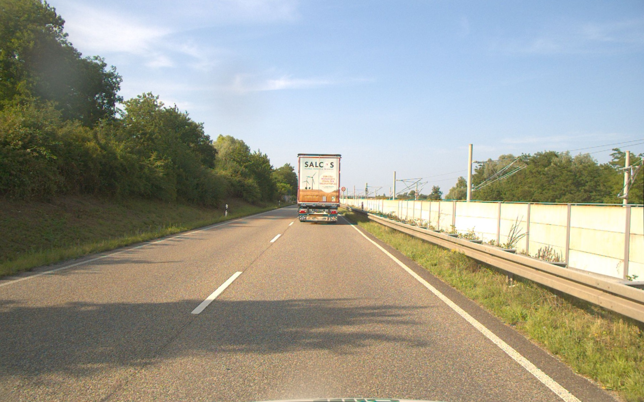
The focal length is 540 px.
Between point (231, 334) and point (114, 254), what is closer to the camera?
point (231, 334)

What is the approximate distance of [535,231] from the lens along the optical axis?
3014 centimetres

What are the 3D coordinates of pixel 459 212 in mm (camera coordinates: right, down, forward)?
(9772, 1049, 40157)

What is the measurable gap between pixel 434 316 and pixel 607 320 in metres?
2.13

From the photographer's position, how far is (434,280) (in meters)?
10.6

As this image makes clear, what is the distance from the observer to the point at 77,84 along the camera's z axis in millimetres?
43929

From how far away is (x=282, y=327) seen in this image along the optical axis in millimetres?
6638

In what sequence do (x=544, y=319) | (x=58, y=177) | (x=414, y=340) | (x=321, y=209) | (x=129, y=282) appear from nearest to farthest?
(x=414, y=340) < (x=544, y=319) < (x=129, y=282) < (x=58, y=177) < (x=321, y=209)

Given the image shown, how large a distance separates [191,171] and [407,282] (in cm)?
3599

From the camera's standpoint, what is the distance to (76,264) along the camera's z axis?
12.2m

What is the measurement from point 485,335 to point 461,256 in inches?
213

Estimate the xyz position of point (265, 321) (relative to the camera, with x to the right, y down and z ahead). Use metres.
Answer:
(-0.80, 1.51, 6.96)

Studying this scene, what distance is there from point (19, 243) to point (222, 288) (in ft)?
31.2

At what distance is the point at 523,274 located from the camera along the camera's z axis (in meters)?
8.24

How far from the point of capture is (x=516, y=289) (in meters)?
9.13

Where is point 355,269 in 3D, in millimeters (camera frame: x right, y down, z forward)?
(621, 1534, 12071)

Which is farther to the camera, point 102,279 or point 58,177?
point 58,177

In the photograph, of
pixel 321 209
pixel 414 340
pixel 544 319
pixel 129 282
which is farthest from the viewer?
pixel 321 209

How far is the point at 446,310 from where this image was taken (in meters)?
7.76

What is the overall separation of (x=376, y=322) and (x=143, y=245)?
11.9m

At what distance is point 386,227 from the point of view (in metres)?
25.9

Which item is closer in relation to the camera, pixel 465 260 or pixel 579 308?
pixel 579 308

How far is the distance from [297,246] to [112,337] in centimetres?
1188
